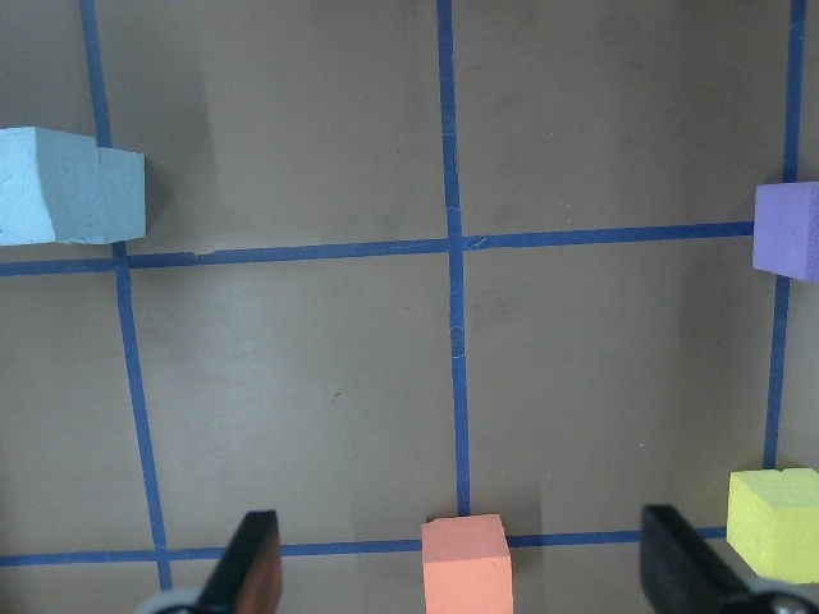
Operator: my fingertips and the block at x=465, y=550, less than 100 millimetres apart?
Robot: no
